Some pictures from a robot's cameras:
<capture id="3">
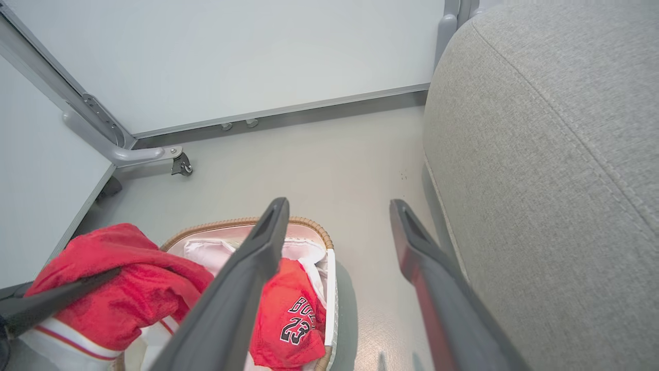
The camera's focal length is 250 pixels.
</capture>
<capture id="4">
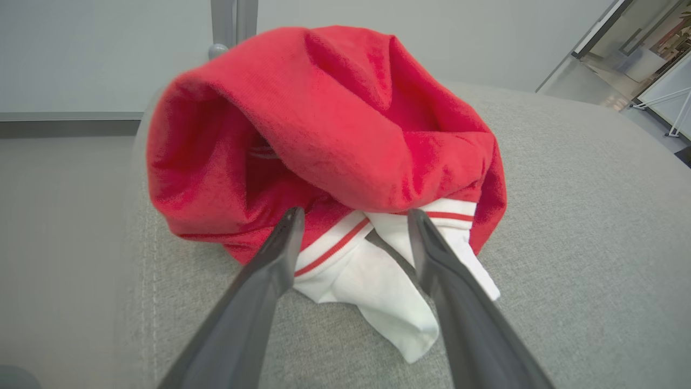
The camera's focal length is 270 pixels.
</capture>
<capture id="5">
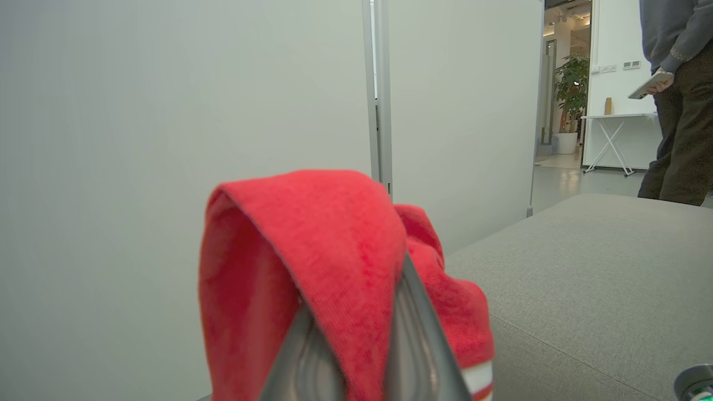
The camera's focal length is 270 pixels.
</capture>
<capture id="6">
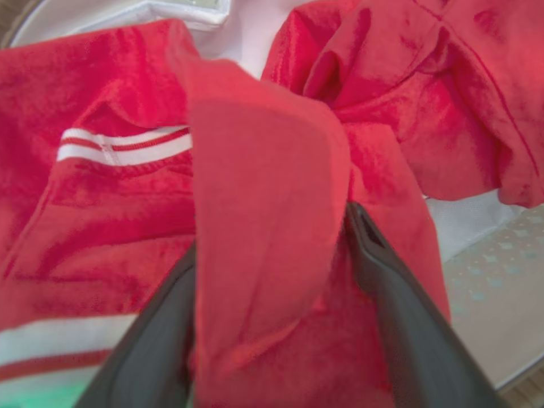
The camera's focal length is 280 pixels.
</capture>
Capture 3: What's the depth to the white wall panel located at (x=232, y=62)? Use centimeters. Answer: Estimated at 62.0 cm.
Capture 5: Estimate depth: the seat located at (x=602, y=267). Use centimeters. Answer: Somewhere near 52.8 cm.
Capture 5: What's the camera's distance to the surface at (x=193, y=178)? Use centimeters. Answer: Close to 54.1 cm.
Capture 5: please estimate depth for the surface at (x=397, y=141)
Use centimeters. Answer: Roughly 84.9 cm from the viewpoint.
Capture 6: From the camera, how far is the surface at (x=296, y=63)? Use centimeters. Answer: Its depth is about 15.1 cm.
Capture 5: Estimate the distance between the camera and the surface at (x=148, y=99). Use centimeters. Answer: 47.9 cm or so.
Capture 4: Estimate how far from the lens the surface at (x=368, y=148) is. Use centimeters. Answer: It's roughly 10.3 cm from the lens.
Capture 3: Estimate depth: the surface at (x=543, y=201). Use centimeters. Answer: Close to 18.3 cm.
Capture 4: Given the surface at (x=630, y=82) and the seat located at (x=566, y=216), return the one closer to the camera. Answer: The seat located at (x=566, y=216) is closer.
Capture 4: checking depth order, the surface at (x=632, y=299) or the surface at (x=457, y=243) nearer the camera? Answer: The surface at (x=457, y=243) is closer.
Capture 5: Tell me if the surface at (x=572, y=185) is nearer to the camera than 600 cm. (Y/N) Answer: Y
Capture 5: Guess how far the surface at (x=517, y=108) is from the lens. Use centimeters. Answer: Its depth is about 121.7 cm.
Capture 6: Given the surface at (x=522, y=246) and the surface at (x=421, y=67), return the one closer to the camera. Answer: The surface at (x=421, y=67) is nearer.
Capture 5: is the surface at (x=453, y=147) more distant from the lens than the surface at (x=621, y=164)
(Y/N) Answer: N
